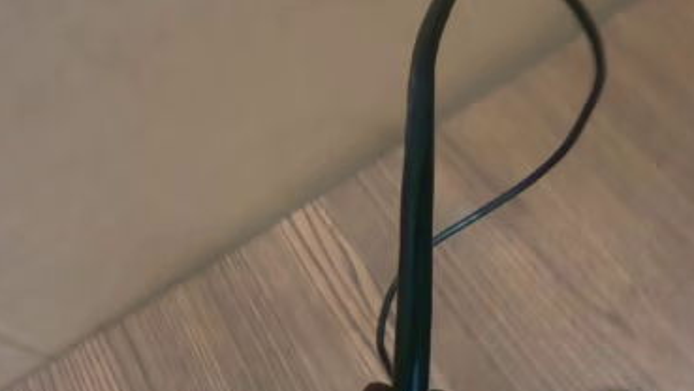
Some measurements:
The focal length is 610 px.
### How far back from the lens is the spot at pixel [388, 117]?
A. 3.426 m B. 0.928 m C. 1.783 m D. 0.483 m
D.

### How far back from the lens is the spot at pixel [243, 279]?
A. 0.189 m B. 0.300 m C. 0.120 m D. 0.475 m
D.

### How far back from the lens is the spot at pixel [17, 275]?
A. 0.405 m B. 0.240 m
A.

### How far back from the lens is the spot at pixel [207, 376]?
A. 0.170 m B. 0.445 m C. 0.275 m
B.

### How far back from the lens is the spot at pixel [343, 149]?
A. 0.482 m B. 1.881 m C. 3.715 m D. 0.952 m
A.

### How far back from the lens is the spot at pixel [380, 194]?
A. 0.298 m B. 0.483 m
B.

